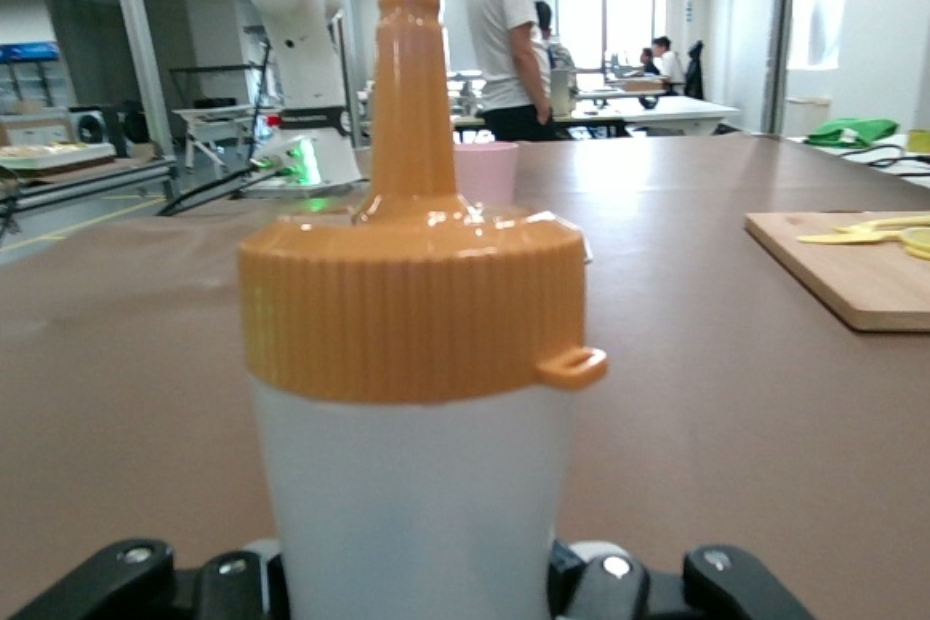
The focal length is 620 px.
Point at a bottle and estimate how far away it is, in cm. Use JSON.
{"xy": [413, 426], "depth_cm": 7.6}
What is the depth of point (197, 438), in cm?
35.2
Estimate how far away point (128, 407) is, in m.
0.39
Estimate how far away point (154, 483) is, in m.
0.31
